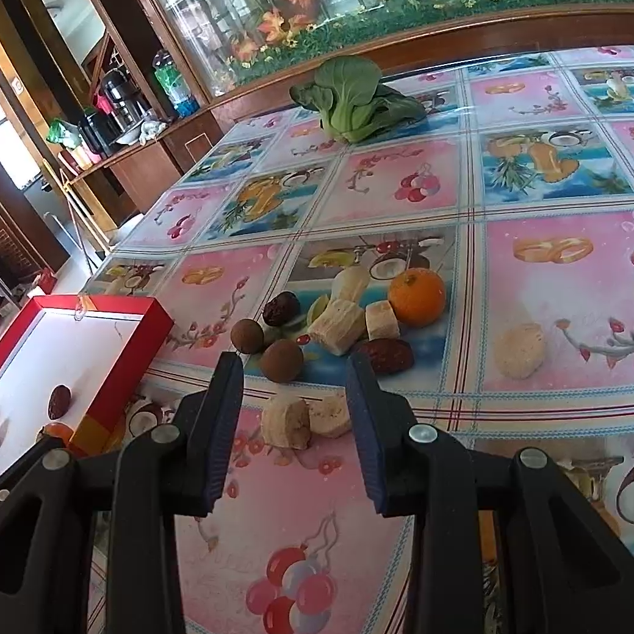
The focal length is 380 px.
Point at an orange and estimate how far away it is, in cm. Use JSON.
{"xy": [418, 294], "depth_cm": 18.4}
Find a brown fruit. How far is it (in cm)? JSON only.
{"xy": [282, 363], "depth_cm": 19.9}
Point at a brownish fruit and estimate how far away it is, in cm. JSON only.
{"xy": [58, 404], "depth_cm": 25.1}
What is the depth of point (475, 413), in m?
0.14
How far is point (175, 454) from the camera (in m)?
0.07
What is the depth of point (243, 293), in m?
0.29
